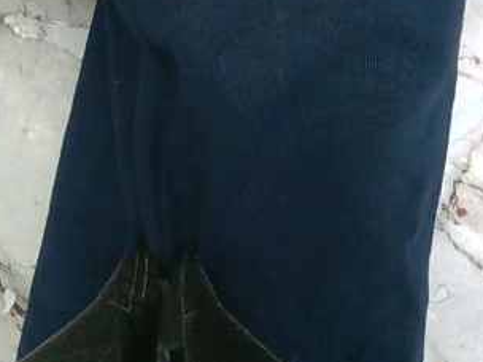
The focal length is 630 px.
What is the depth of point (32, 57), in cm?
14.9
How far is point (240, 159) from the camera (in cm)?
12.8
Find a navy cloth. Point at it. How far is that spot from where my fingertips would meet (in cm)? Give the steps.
Where the fingertips would meet: pixel (167, 268), depth ≈ 14.9 cm
Navy cloth: pixel (262, 107), depth ≈ 12.3 cm
Forward = object depth - fingertip depth = 12.3 - 14.9 = -2.6 cm
Right of the fingertips ≈ 2.0 cm
Down from the fingertips ≈ -3.5 cm
Distance = √(forward² + right² + down²) = √((-2.6)² + 2.0² + (-3.5)²) = 4.8 cm
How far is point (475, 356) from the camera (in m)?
0.16
